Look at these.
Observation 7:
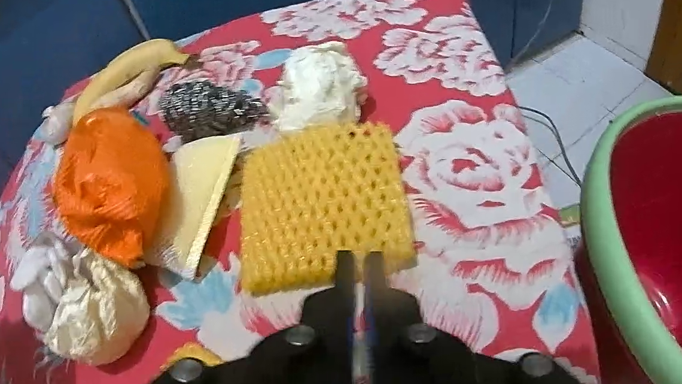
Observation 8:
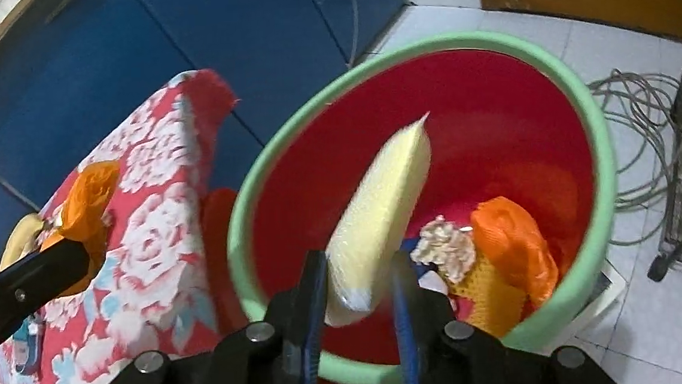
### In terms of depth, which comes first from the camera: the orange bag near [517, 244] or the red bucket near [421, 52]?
the red bucket

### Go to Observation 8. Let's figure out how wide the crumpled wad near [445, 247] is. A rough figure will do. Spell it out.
five centimetres

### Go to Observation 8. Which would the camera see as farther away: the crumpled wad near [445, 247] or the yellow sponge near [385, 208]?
the crumpled wad

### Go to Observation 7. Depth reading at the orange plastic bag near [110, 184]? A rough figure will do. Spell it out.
fifteen centimetres

